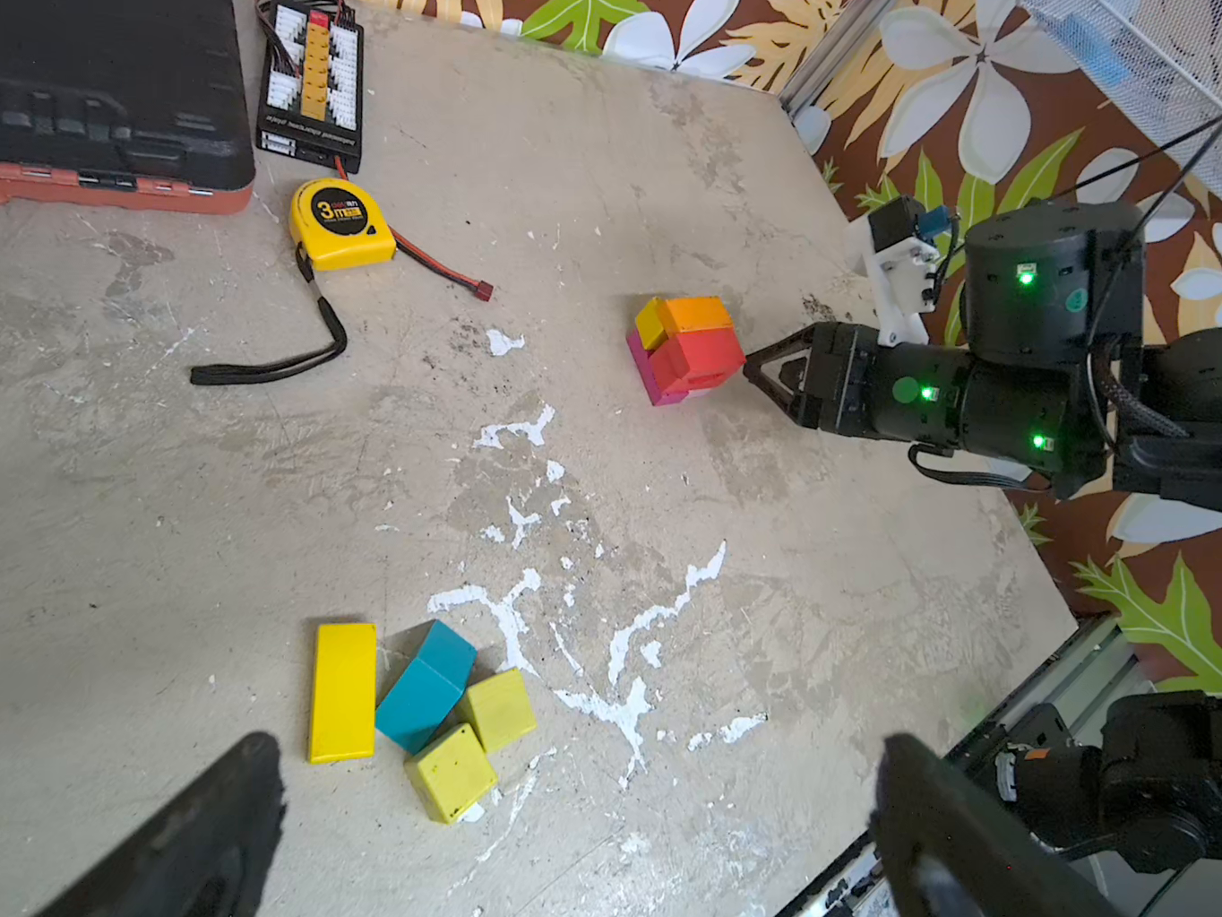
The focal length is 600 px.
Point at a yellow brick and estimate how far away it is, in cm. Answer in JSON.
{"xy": [340, 737], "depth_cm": 28.4}
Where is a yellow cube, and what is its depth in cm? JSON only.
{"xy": [453, 774], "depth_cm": 28.6}
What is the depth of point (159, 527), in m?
0.298
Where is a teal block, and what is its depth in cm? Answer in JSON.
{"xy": [417, 703], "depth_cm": 30.3}
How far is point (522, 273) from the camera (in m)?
0.479
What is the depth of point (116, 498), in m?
0.295
